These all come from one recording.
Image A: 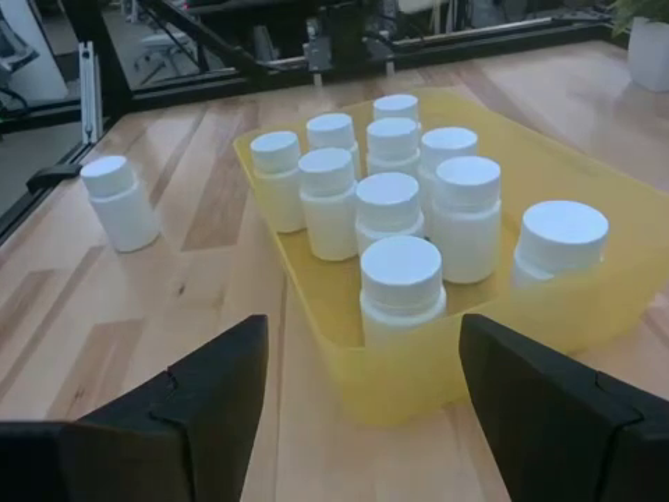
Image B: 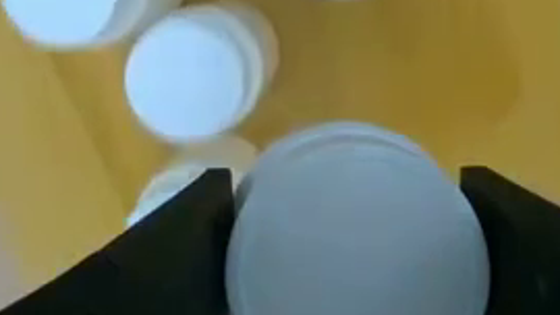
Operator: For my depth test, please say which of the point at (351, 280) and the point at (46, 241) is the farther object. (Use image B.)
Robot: Farther: the point at (46, 241)
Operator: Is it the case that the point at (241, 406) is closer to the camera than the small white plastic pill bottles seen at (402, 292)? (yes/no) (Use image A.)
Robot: Yes.
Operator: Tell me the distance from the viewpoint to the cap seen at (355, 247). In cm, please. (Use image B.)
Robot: It's 9.0 cm away.
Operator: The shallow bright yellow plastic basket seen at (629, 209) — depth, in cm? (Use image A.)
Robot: It's roughly 24.1 cm from the lens.
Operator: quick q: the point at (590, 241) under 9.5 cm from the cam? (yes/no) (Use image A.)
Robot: No.
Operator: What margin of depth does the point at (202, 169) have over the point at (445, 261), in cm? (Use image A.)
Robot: Roughly 20.9 cm.
